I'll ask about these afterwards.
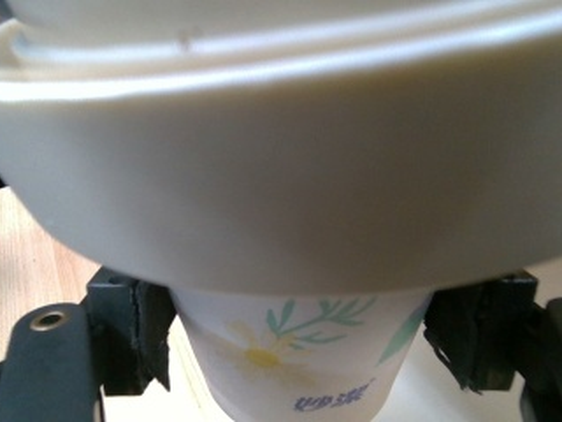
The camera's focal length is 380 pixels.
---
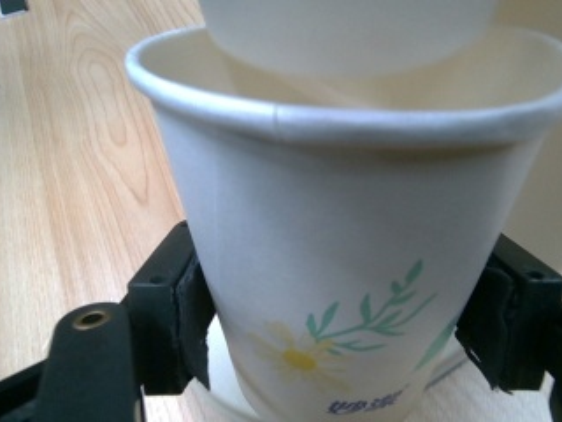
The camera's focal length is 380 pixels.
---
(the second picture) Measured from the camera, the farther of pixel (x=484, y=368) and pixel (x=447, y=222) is pixel (x=484, y=368).
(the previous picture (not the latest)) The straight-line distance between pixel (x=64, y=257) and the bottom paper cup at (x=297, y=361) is 28.7cm.
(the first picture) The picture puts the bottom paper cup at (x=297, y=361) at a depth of 7.0cm.
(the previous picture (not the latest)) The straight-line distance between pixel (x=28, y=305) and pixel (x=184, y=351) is 12.8cm.
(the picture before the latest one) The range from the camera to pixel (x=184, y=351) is 21.9cm.
